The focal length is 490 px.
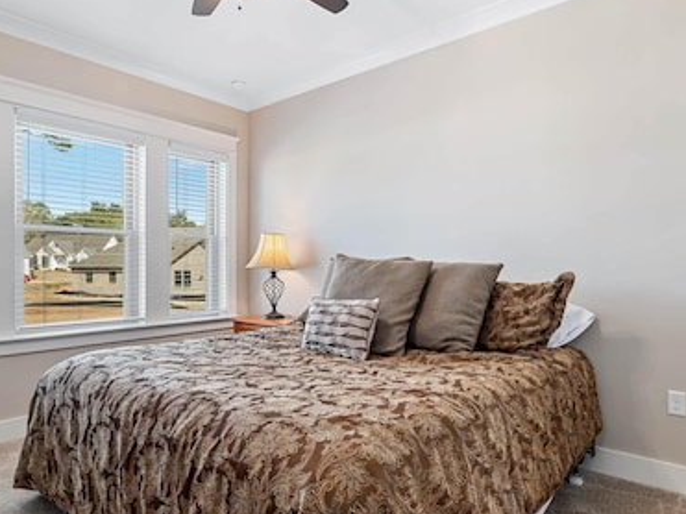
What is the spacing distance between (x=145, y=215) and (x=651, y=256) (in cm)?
340

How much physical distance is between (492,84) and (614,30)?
0.68 metres

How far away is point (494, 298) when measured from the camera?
2.47 meters

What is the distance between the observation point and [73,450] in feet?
6.28

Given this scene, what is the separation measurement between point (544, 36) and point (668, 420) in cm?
215

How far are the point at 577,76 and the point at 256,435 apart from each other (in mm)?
2520

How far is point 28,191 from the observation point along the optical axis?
3269mm

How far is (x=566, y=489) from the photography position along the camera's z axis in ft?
7.80

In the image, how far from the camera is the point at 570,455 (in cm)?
209

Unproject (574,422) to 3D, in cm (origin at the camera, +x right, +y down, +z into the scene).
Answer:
(104, 74, 217)

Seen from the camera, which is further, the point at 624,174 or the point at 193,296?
the point at 193,296

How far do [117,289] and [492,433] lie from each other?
3.11 m

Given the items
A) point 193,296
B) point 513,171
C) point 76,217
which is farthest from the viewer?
point 193,296

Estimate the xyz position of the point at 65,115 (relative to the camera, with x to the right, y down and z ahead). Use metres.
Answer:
(-1.88, -0.96, 3.38)

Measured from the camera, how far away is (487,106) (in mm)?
3026

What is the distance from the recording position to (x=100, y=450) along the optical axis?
1758 mm

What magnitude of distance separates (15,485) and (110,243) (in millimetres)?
1892

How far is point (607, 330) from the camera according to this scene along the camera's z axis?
2563 millimetres

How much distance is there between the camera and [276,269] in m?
4.12

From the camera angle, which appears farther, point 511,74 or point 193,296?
point 193,296

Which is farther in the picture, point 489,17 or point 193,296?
point 193,296

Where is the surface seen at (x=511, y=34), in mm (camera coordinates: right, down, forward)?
(1005, -1325, 2925)

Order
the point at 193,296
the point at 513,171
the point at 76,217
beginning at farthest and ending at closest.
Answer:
the point at 193,296 → the point at 76,217 → the point at 513,171
